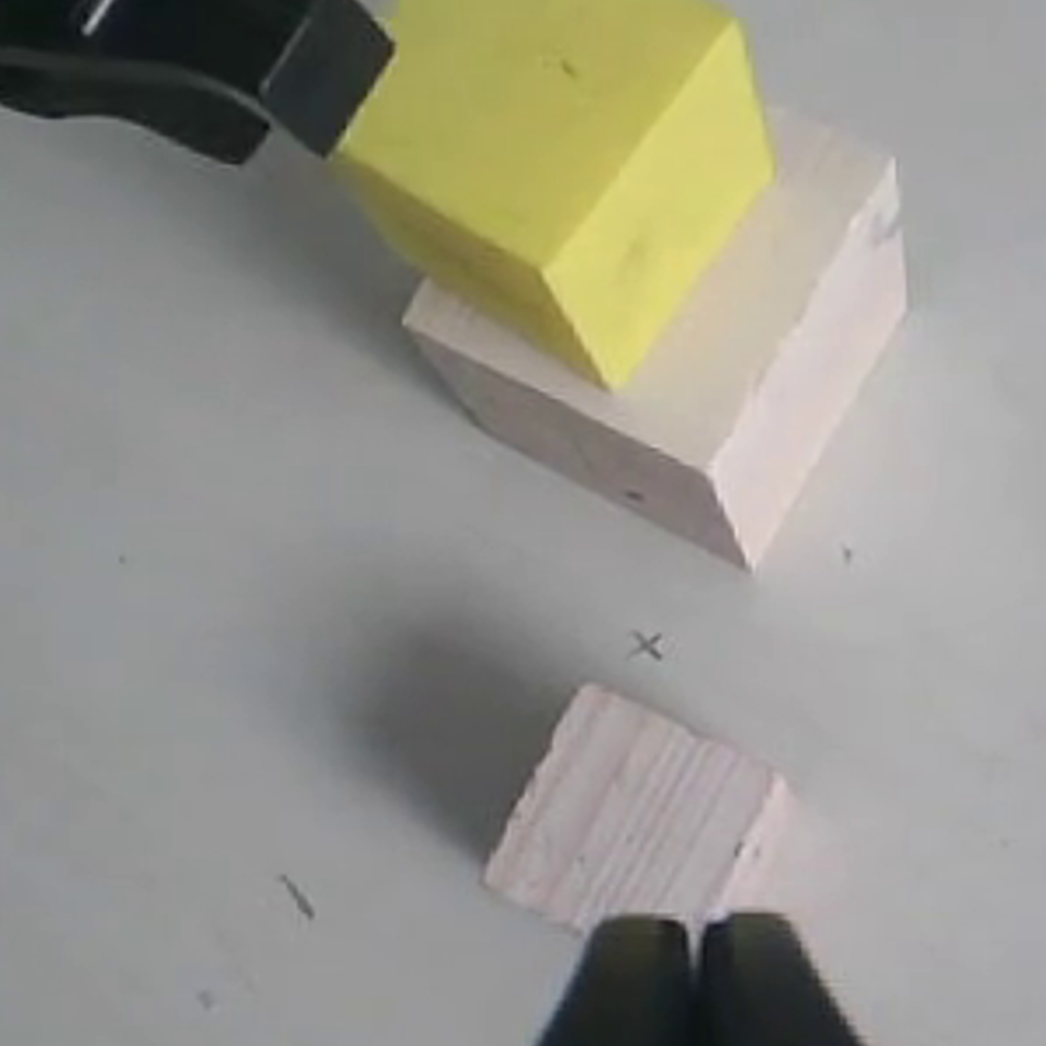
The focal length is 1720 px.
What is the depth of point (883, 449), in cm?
43.3
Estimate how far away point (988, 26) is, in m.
0.460
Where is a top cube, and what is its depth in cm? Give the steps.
Pixel: (557, 145)
Edges: (389, 18), (721, 239)
Apparent size = √((721 − 389)² + (239 − 18)²) = 399 px
Actual size ≈ 7.8 cm
Distance from the camera = focal length × actual size ÷ apparent size = 1720 × 7.8 ÷ 399 = 33.6 cm
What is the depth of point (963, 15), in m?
0.462
